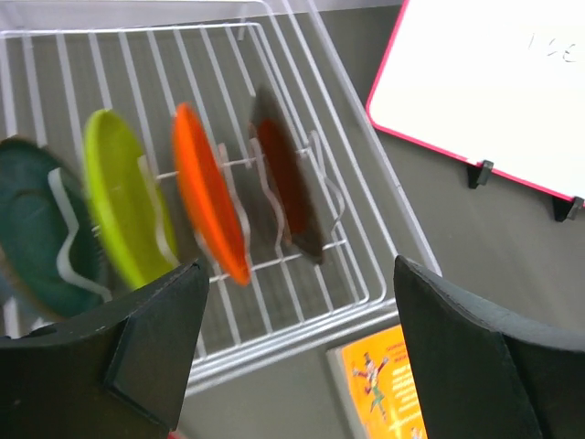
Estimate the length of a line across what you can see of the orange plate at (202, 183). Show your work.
Real span ≈ 12.1 cm
Edges: (176, 112), (235, 280)
Span in the image = sqrt((235 - 176)^2 + (280 - 112)^2) = 178 px
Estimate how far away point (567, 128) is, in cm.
45.6
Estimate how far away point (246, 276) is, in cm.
26.7
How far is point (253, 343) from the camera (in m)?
0.327
